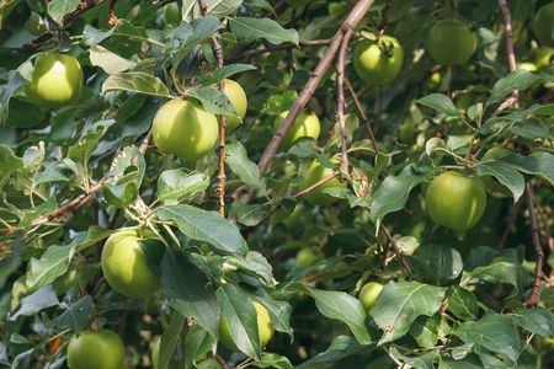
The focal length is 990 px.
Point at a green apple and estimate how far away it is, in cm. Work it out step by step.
Pixel: (128, 266)
Edge pixels: (111, 235), (145, 297)
Apparent size = sqrt((145 - 111)^2 + (297 - 235)^2) = 71 px
Actual size: about 6.5 cm
Depth = focal length * actual size / apparent size = 990 * 6.5 / 71 = 90.6 cm
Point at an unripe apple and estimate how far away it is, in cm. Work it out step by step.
Pixel: (185, 129)
Edge pixels: (154, 118), (216, 140)
Apparent size = sqrt((216 - 154)^2 + (140 - 118)^2) = 66 px
Actual size: about 6.4 cm
Depth = focal length * actual size / apparent size = 990 * 6.4 / 66 = 96.0 cm
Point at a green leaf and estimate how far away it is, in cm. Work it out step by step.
Pixel: (190, 290)
Edge pixels: (165, 253), (217, 336)
Apparent size = sqrt((217 - 165)^2 + (336 - 253)^2) = 98 px
Actual size: about 8.9 cm
Depth = focal length * actual size / apparent size = 990 * 8.9 / 98 = 89.9 cm
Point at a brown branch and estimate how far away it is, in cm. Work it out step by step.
Pixel: (342, 97)
Edge pixels: (342, 171), (346, 30)
Apparent size = sqrt((346 - 342)^2 + (171 - 30)^2) = 141 px
Actual size: about 16.7 cm
Depth = focal length * actual size / apparent size = 990 * 16.7 / 141 = 117.3 cm
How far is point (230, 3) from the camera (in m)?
1.069
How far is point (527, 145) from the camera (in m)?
1.098
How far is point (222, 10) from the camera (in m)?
1.071
